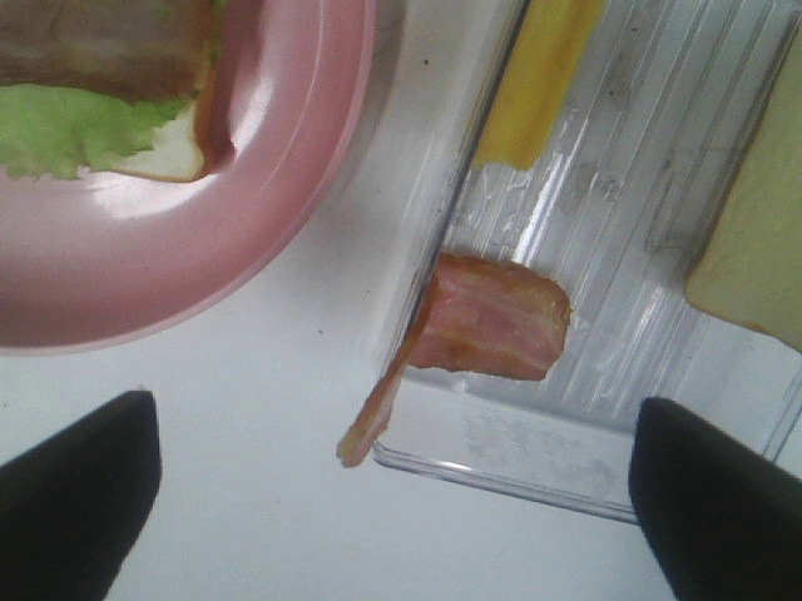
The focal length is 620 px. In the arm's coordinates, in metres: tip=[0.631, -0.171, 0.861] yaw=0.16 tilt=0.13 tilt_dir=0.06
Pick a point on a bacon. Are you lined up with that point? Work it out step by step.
Bacon: at (134, 50)
Where the gripper would land: (355, 245)
Error right in the picture ≈ -0.060 m
Error up in the picture ≈ 0.065 m
Picture right, in the arm's axes = (cos(yaw), sin(yaw)) = (cos(0.16), sin(0.16)) = (0.987, 0.159)
Picture up, in the arm's axes = (-sin(yaw), cos(yaw)) = (-0.159, 0.987)
Move = error right × picture right + error up × picture up = -0.060 × (0.987, 0.159) + 0.065 × (-0.159, 0.987) = (-0.070, 0.055) m
New position = tip + move = (0.631, -0.171) + (-0.070, 0.055) = (0.561, -0.116) m
Length of the move = √((-0.070)² + 0.055²) = 0.089 m
Lined up (within 0.02 m)? 0.089 ≥ 0.02, so no
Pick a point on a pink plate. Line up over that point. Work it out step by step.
Pink plate: at (113, 257)
Where the gripper would land: (355, 245)
Error right in the picture ≈ -0.081 m
Error up in the picture ≈ -0.001 m
Picture right, in the arm's axes = (cos(yaw), sin(yaw)) = (cos(0.16), sin(0.16)) = (0.987, 0.159)
Picture up, in the arm's axes = (-sin(yaw), cos(yaw)) = (-0.159, 0.987)
Move = error right × picture right + error up × picture up = -0.081 × (0.987, 0.159) + (-0.001) × (-0.159, 0.987) = (-0.080, -0.014) m
New position = tip + move = (0.631, -0.171) + (-0.080, -0.014) = (0.551, -0.185) m
Length of the move = √((-0.080)² + (-0.014)²) = 0.081 m
Lined up before the move (within 0.02 m)? 0.081 ≥ 0.02, so no
